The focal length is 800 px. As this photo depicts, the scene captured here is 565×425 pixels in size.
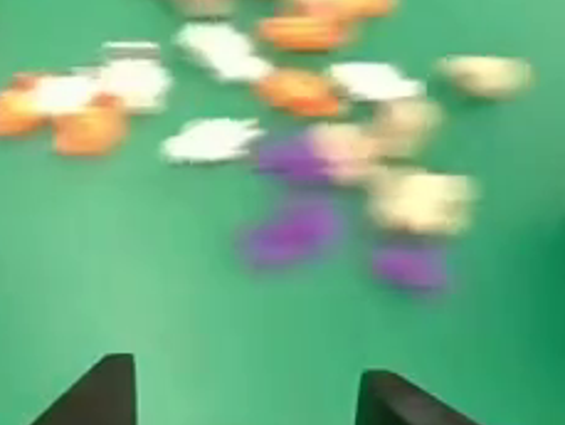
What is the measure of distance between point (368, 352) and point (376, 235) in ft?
0.200

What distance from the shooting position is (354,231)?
41.5cm

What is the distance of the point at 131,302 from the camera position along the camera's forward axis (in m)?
0.354

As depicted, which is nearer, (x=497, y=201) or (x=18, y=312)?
(x=18, y=312)

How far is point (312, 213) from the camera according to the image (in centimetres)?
40.9

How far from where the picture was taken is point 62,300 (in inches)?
13.43

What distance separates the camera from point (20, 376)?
0.320m

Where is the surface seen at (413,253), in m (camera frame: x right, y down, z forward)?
(0.065, 0.022, 0.423)

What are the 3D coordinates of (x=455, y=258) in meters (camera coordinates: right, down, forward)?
(0.088, 0.025, 0.433)

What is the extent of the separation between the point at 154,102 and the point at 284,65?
76 mm

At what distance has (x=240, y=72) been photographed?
41.3cm

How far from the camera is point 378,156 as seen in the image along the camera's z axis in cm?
42.7

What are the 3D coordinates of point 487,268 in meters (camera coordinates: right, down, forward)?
(0.106, 0.030, 0.440)

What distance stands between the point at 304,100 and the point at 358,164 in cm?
4.3

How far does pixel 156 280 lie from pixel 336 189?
10.9cm

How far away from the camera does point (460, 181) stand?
0.452 m

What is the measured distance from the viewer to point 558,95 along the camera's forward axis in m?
0.508

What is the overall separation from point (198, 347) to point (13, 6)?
0.614 feet

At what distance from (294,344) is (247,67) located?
0.467 feet
